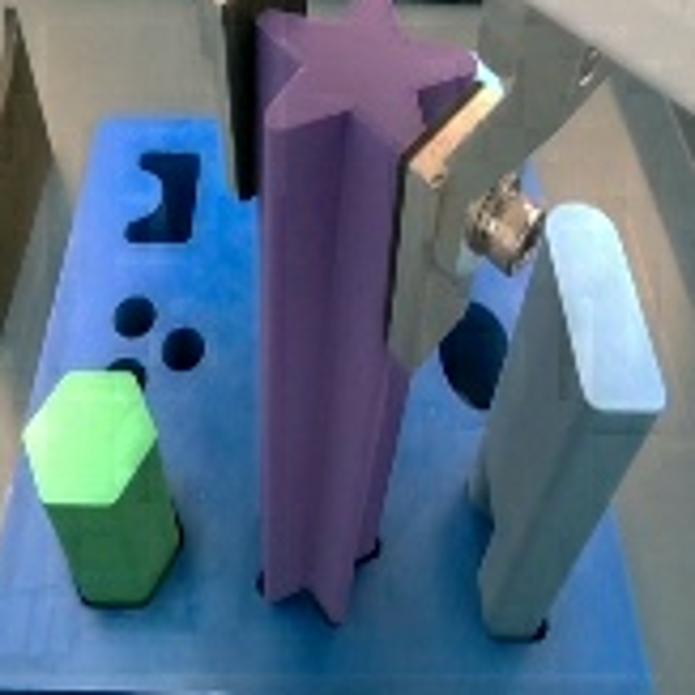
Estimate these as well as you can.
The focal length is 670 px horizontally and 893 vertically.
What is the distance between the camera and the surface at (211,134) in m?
0.350 m
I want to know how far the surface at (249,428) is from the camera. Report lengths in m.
0.263 m
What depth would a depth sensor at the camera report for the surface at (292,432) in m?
0.177 m
